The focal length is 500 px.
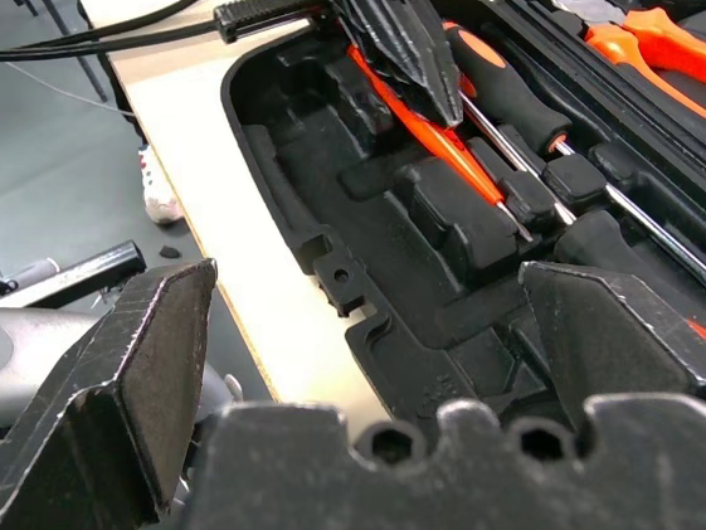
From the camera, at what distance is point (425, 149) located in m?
0.216

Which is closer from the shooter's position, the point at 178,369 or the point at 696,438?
the point at 696,438

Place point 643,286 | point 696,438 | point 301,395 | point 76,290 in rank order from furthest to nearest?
point 76,290
point 301,395
point 643,286
point 696,438

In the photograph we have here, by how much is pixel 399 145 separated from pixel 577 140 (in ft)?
0.244

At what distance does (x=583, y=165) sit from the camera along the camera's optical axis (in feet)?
0.639

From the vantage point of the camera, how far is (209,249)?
19.9cm

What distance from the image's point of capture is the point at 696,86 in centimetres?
22.3

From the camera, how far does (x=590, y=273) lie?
82 mm

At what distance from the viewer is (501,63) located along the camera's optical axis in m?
0.221

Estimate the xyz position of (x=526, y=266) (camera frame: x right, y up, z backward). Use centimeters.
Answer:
(3.6, 0.0, -10.5)

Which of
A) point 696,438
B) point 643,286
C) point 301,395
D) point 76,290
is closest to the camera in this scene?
point 696,438

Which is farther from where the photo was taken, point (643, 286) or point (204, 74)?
point (204, 74)

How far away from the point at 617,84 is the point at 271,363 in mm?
180

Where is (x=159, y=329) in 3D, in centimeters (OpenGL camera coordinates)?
(-2.8, -0.9, -7.0)

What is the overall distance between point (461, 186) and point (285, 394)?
100 mm

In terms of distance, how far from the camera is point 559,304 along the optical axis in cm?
9.1

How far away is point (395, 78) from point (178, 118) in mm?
107

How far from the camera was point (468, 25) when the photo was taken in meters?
0.246

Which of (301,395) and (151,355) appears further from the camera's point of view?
(301,395)

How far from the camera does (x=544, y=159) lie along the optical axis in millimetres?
210

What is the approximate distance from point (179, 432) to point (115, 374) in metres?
0.020

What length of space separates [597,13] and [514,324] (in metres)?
0.171

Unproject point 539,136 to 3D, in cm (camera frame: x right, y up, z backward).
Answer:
(7.7, 5.3, -20.6)
